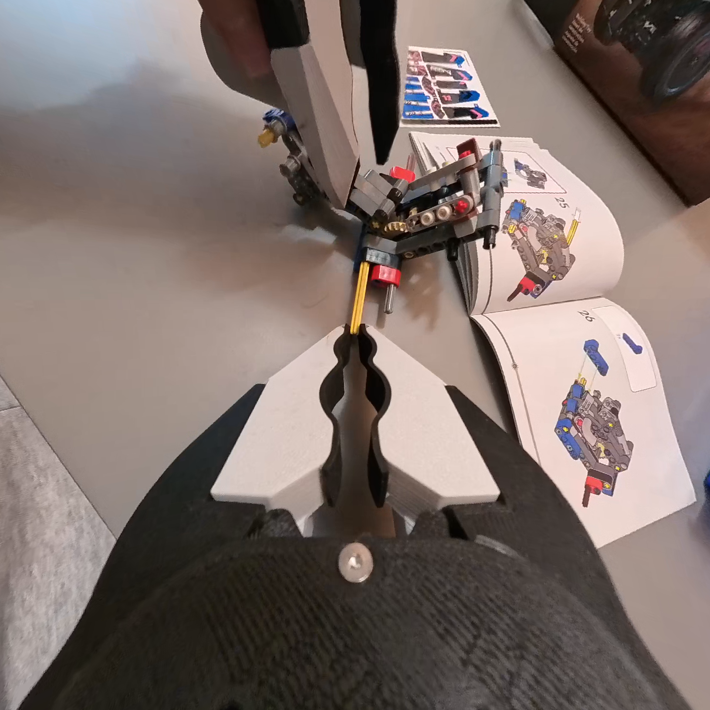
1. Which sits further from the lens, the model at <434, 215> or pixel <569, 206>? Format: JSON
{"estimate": "pixel <569, 206>"}
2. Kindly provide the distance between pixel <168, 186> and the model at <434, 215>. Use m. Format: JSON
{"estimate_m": 0.138}
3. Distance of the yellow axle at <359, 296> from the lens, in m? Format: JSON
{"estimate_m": 0.151}
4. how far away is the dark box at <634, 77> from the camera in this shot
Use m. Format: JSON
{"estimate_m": 0.237}
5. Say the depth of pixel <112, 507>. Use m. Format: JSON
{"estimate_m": 0.115}
